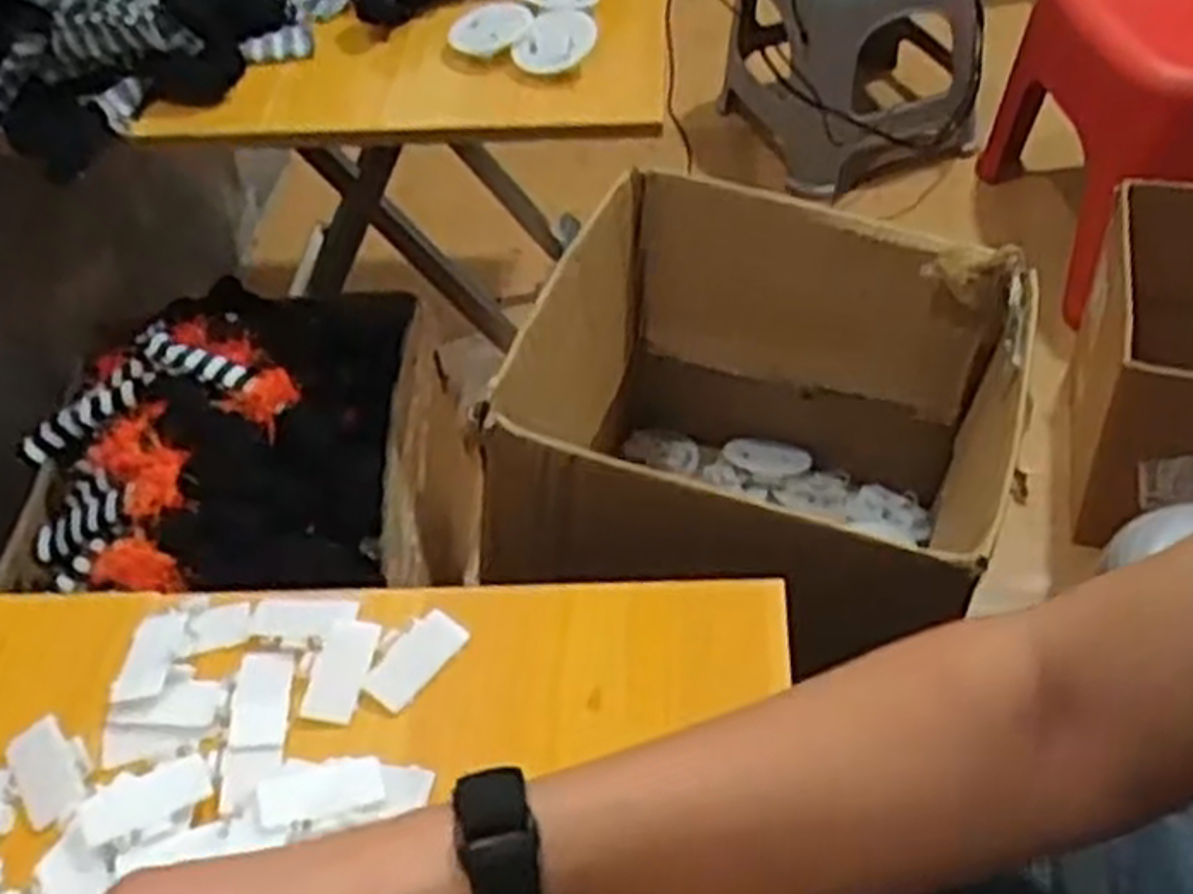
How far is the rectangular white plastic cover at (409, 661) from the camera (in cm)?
52.8
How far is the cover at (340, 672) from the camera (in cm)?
52.4
